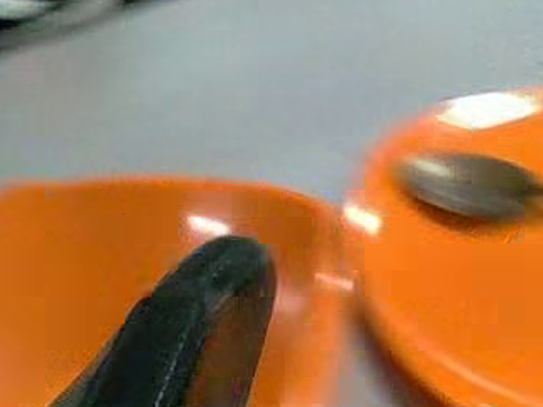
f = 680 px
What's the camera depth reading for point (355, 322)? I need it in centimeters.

around 24.7 cm

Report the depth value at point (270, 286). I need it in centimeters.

around 10.7 cm

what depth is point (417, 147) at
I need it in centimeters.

around 31.3 cm

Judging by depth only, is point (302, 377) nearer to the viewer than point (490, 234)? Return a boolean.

true

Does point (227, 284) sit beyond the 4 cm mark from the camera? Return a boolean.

true

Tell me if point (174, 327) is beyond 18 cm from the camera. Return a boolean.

false

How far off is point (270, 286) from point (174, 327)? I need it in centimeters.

around 3.3 cm

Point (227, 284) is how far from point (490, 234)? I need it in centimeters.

around 19.6 cm

